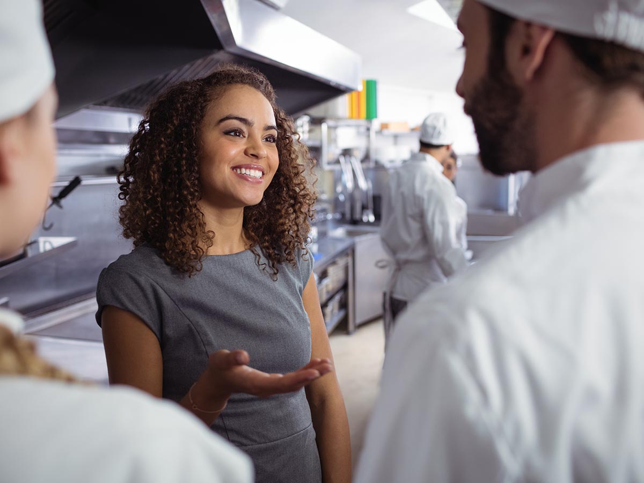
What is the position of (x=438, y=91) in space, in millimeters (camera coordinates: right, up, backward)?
(1803, 2328, -8008)

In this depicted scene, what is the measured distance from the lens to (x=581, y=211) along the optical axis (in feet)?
1.77

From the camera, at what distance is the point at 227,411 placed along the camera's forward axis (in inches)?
43.9

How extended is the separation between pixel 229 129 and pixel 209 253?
0.31 m

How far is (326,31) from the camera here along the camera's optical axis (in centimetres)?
454

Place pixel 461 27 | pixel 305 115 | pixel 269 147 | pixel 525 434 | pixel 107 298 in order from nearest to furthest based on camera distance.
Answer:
pixel 525 434, pixel 461 27, pixel 107 298, pixel 269 147, pixel 305 115

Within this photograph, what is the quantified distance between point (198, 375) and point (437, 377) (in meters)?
0.72

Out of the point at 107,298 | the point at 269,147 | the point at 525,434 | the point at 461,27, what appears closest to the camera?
the point at 525,434

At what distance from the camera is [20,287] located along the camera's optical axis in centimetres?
238

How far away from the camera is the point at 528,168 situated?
2.27 ft

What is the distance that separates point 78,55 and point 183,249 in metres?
0.96

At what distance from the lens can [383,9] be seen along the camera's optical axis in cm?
422

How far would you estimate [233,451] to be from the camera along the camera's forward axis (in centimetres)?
42

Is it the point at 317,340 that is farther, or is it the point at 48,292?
the point at 48,292

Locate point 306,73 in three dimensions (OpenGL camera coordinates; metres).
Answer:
(-0.07, 0.71, -2.18)

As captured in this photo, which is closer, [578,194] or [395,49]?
[578,194]

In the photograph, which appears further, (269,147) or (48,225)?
(48,225)

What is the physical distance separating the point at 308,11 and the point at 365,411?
118 inches

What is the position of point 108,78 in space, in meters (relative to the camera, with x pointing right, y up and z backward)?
(-0.78, 0.59, -1.87)

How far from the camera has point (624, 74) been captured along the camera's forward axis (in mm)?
584

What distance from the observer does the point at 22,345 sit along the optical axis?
1.32ft

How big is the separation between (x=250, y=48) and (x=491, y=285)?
1.45 meters

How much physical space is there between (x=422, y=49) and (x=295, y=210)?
4.68 meters
